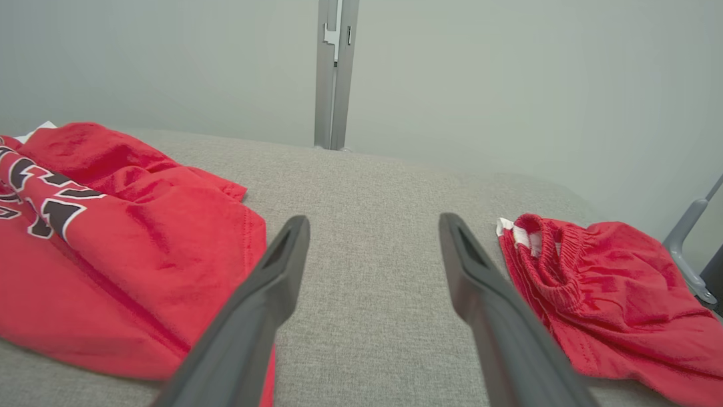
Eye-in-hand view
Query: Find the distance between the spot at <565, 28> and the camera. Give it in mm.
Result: 644 millimeters.
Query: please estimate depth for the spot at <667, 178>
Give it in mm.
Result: 812 millimeters.
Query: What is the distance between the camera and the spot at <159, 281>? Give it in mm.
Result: 205 millimeters.
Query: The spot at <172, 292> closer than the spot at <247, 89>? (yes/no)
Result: Yes.
